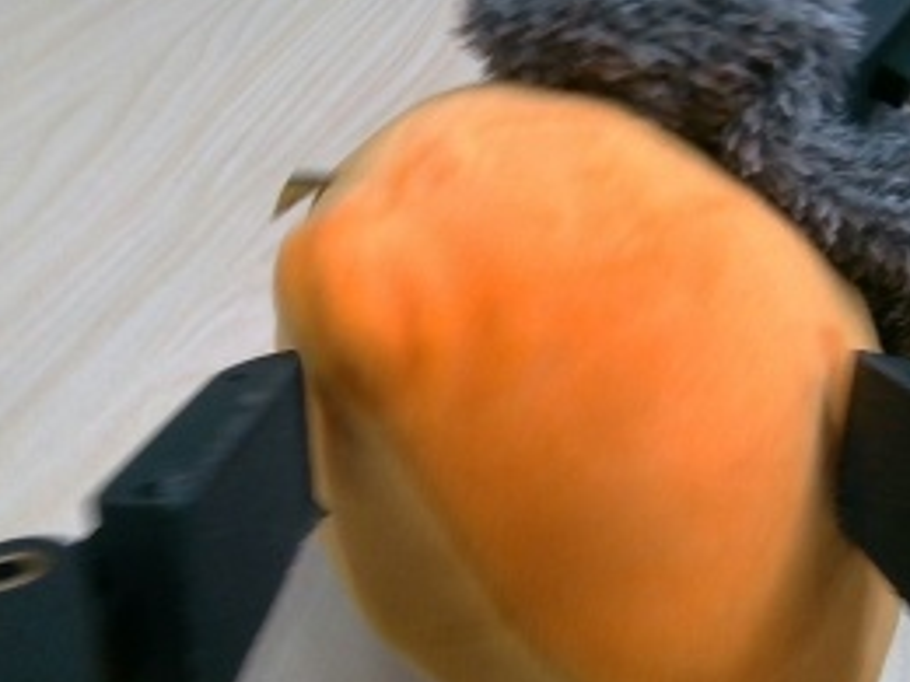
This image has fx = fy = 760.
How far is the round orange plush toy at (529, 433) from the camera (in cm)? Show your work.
Actual span: about 6.4 cm
Opposite edges: (314, 450), (844, 409)
Span in pixels = sqrt((844 - 314)^2 + (450 - 409)^2) = 532 px
Distance from the camera = focal length * actual span / span in pixels = 760 * 6.4 / 532 = 9.1 cm
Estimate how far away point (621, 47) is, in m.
0.110
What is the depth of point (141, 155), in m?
0.293
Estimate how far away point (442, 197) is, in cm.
10.0
